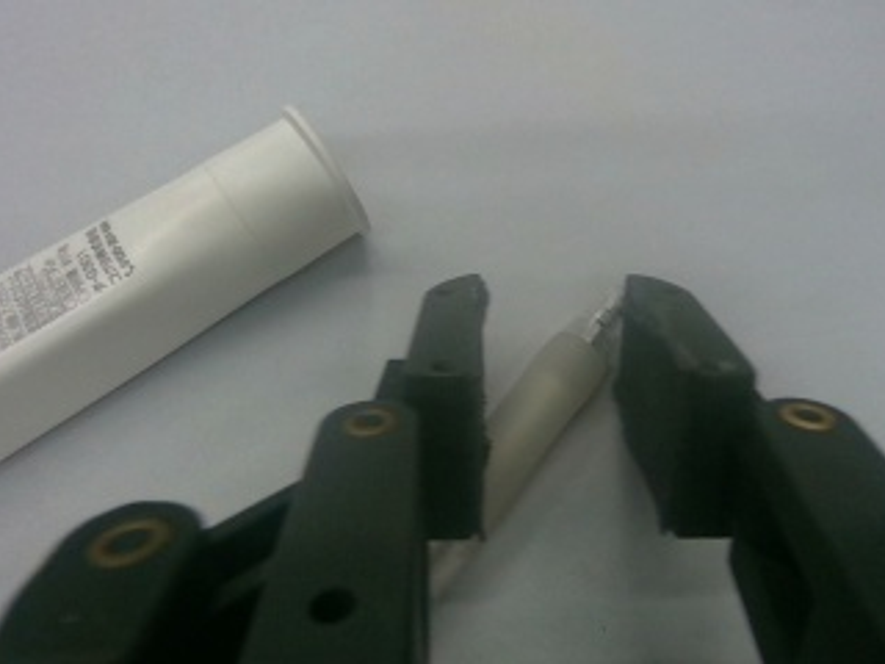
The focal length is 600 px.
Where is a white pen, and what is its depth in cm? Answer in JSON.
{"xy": [562, 377], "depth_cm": 10.2}
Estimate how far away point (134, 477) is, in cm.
10.3
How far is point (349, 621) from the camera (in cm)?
4.7
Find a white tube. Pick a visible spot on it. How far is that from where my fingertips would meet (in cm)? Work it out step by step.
Where the fingertips would meet: at (558, 366), depth ~ 11.2 cm
White tube: at (62, 327), depth ~ 9.2 cm
Ahead = object depth - fingertip depth = 9.2 - 11.2 = -2.0 cm
Right of the fingertips ~ -7.8 cm
Down from the fingertips ~ -0.7 cm
Straight-line distance = sqrt(ahead**2 + right**2 + down**2) = sqrt((-2.0)**2 + (-7.8)**2 + (-0.7)**2) = 8.1 cm
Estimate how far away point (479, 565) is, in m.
0.096
